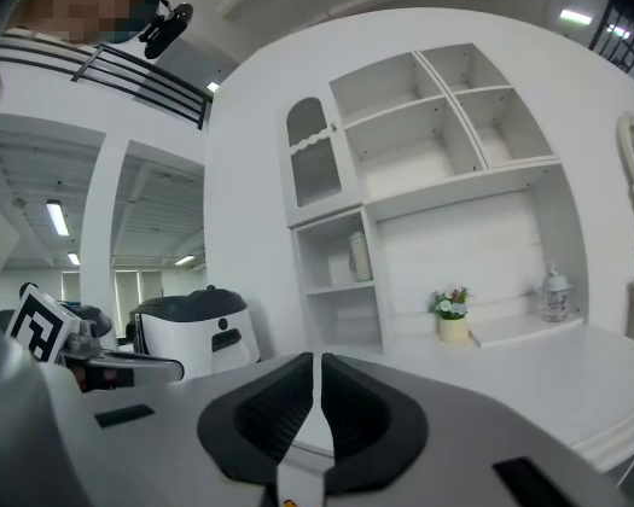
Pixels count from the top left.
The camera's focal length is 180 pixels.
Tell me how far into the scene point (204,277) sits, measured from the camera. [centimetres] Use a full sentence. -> Seen from the camera, point (204,277) lies at a depth of 512.1 centimetres.
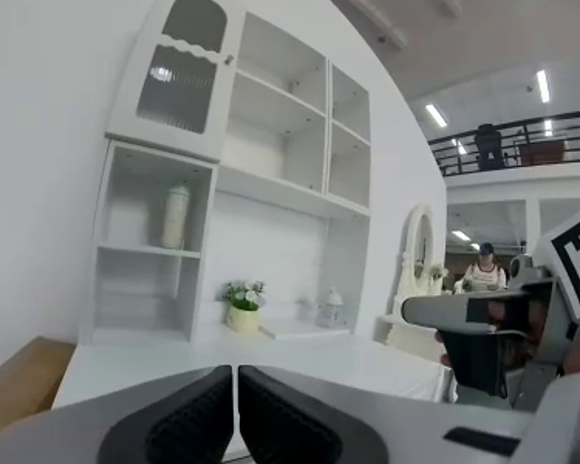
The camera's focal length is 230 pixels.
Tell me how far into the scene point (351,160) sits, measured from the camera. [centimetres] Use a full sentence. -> Seen from the camera, point (351,160) lies at a depth of 111.8 centimetres.
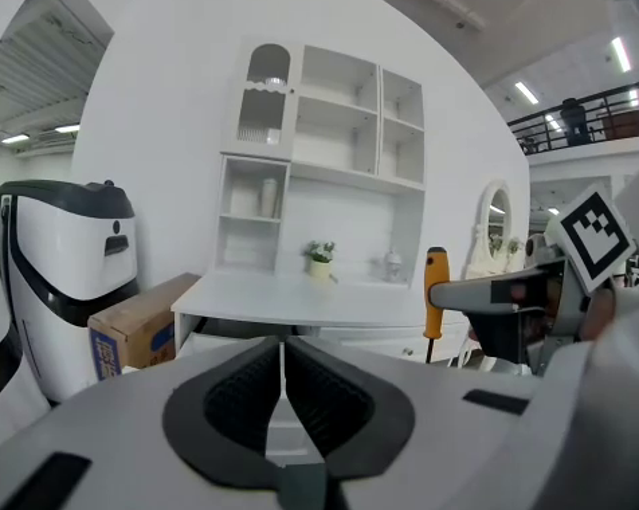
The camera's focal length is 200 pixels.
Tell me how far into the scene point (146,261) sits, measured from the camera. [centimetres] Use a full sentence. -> Seen from the camera, point (146,261) lies at a depth of 87.6 centimetres.
